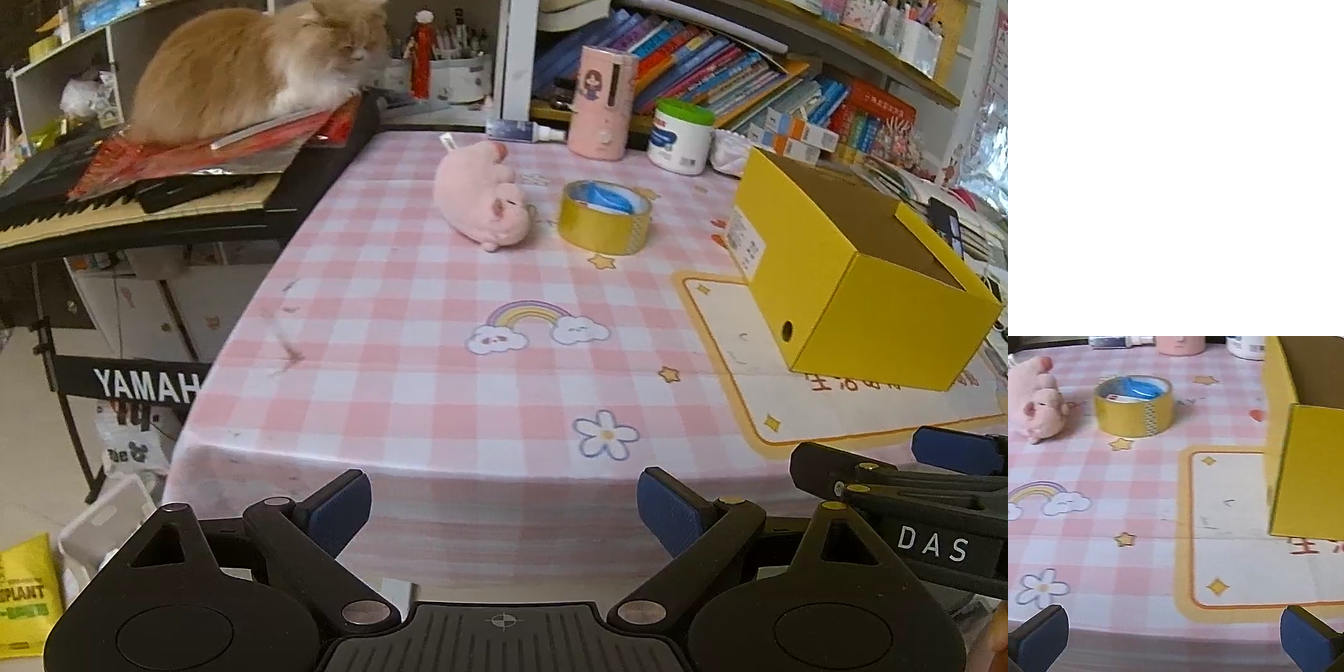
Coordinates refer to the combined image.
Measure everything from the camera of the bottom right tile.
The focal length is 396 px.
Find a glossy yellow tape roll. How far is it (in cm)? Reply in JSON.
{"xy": [1133, 407], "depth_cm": 39.7}
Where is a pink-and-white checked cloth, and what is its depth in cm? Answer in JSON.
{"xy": [1092, 536], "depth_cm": 31.2}
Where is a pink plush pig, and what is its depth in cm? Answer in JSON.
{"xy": [1035, 401], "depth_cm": 39.6}
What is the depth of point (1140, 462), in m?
0.386
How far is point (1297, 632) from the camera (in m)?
0.115
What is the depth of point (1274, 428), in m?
0.311
